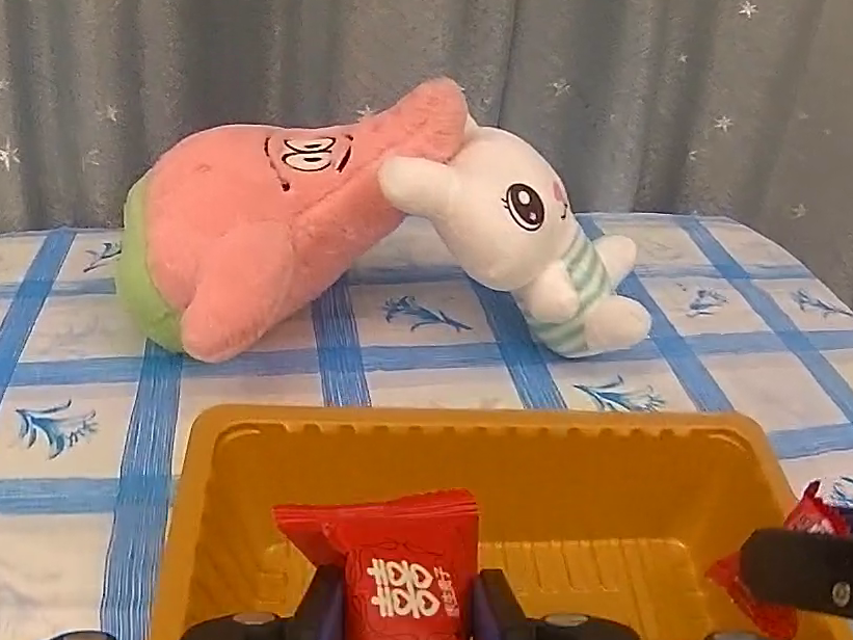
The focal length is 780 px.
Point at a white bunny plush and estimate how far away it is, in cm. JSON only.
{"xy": [500, 210], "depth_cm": 42.7}
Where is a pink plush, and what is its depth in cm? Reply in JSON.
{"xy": [258, 215], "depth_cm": 43.0}
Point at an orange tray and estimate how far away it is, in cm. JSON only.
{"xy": [604, 515], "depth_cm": 37.1}
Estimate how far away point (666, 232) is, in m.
0.69
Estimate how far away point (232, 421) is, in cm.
33.7
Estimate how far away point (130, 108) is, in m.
0.62
